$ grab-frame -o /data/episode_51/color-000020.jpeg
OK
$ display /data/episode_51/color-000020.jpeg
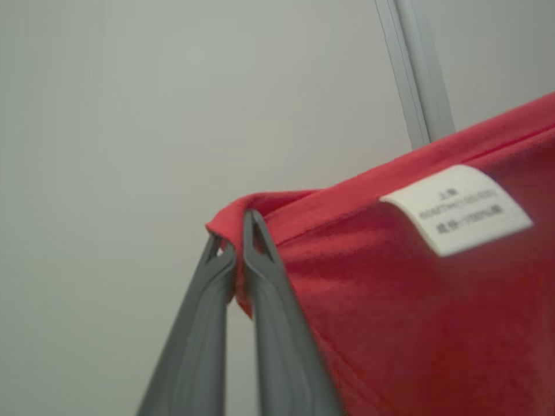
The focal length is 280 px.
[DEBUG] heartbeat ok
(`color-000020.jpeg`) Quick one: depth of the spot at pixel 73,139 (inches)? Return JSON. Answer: {"estimate_in": 17.1}
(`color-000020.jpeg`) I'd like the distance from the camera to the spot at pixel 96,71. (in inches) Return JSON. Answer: {"estimate_in": 16.7}
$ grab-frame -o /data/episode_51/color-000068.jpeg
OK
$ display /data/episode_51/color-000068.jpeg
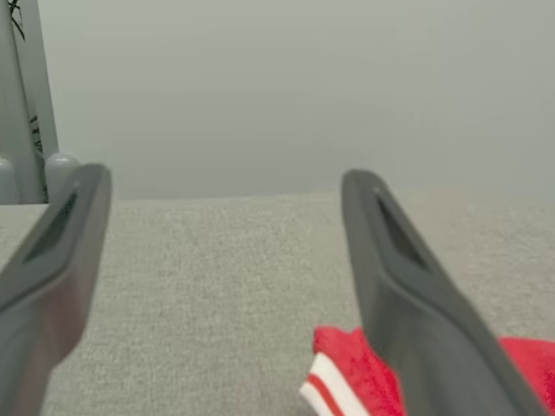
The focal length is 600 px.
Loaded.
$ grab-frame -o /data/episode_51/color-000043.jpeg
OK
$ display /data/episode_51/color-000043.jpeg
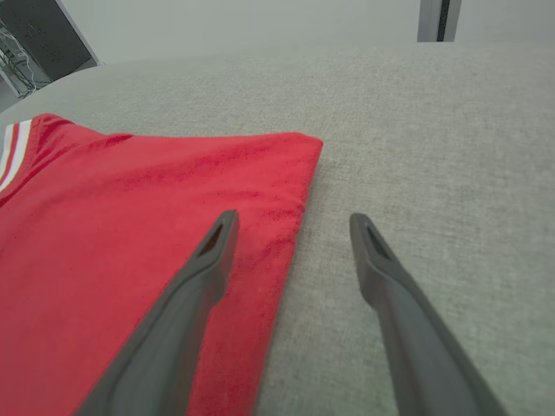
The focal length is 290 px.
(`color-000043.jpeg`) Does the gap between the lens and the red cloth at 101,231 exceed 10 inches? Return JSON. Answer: {"estimate": false}
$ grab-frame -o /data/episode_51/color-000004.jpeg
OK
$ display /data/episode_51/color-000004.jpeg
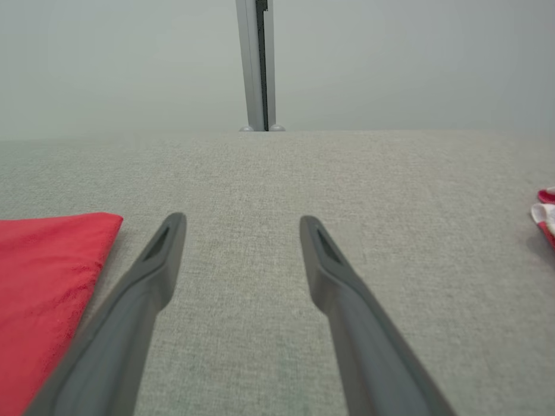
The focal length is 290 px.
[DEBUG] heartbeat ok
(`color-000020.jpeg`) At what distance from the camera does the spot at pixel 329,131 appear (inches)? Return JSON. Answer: {"estimate_in": 18.1}
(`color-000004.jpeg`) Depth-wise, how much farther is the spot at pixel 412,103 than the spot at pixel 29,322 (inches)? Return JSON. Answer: {"estimate_in": 18.6}
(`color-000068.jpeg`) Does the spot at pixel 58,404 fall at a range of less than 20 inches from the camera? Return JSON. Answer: {"estimate": true}
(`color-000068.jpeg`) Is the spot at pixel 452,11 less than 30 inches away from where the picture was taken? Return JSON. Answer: {"estimate": true}
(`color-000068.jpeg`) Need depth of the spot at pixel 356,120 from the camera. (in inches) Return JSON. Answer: {"estimate_in": 25.5}
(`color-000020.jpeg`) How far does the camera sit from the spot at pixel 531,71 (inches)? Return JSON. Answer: {"estimate_in": 17.9}
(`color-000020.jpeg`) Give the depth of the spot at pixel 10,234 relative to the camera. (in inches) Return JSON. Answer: {"estimate_in": 16.9}
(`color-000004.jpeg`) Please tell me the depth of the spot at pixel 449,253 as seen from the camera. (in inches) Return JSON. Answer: {"estimate_in": 7.9}
